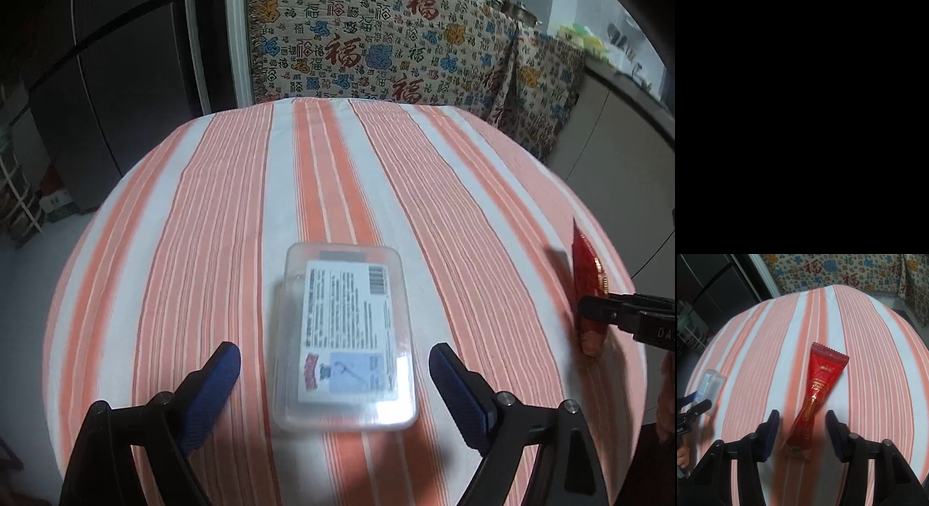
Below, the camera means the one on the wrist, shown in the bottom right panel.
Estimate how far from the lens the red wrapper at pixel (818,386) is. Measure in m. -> 0.117 m.
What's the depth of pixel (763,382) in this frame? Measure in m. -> 0.175 m.
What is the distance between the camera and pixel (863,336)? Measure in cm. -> 16.0 cm.
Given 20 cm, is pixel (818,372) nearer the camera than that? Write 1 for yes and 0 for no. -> 1
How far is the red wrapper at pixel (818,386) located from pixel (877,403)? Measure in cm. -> 7.2 cm.
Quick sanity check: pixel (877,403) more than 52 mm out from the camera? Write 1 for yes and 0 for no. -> 1
